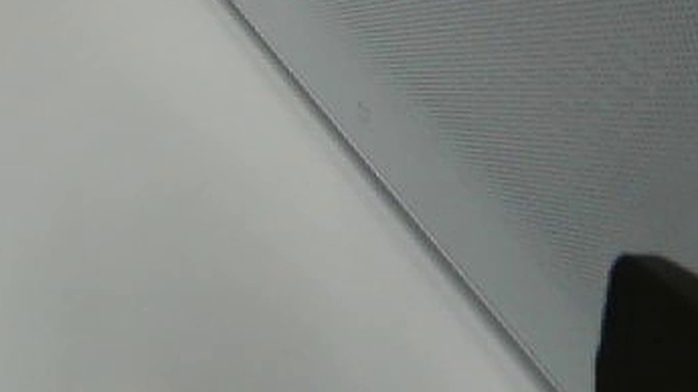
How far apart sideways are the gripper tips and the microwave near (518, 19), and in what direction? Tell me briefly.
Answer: Approximately 100 mm to the right.
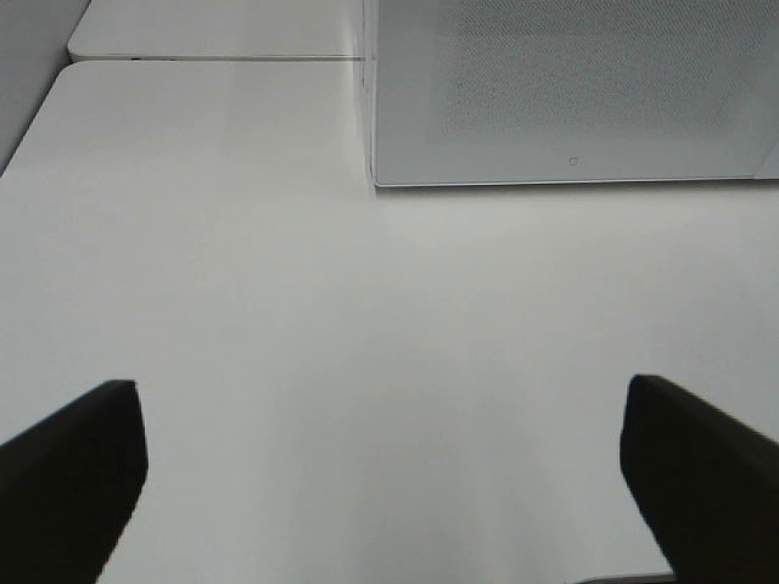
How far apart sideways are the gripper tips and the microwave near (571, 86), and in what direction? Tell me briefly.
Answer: Approximately 145 mm to the right.
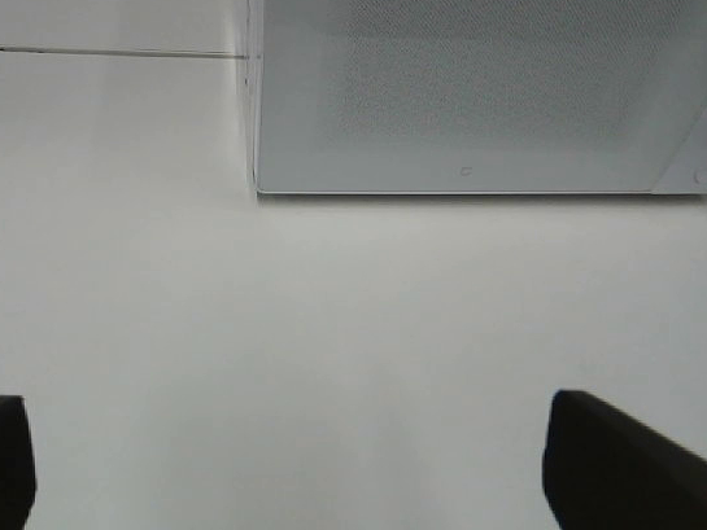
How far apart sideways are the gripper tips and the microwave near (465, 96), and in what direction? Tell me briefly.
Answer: Approximately 124 mm to the right.
